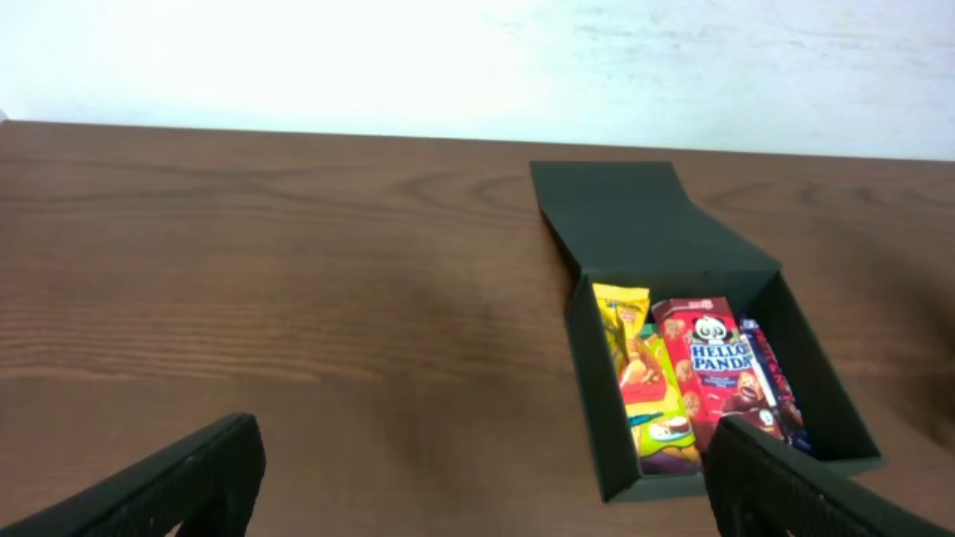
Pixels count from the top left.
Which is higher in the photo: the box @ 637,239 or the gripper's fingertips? the box @ 637,239
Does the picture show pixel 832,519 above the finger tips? no
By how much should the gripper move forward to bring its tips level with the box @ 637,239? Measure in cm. 39.9 centimetres
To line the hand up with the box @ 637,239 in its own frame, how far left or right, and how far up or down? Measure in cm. right by 16.4 centimetres, down by 12.2 centimetres
